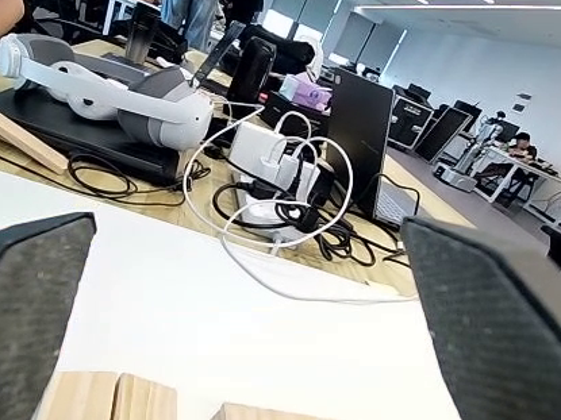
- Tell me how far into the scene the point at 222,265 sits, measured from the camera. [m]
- 0.424 metres
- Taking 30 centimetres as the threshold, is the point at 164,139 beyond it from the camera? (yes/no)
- Yes
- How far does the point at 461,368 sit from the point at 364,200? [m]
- 0.749 metres
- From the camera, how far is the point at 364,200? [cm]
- 81.2 centimetres
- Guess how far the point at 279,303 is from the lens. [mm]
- 410 millimetres
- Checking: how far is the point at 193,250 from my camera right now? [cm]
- 42.4 centimetres
